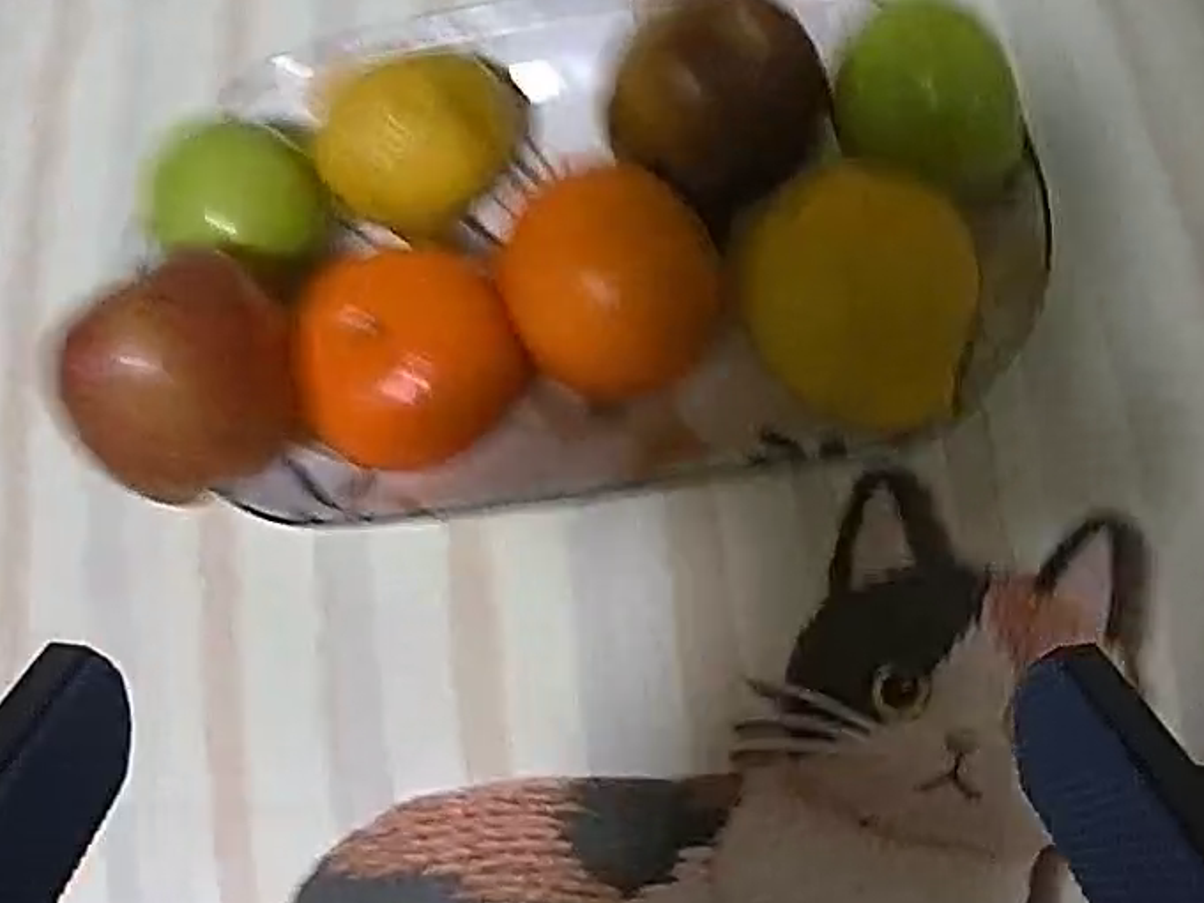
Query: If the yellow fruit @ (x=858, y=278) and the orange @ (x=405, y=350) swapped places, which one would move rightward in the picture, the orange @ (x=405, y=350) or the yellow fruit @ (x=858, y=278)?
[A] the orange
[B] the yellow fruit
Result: A
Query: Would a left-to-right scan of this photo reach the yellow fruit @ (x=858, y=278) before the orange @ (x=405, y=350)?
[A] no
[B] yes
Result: A
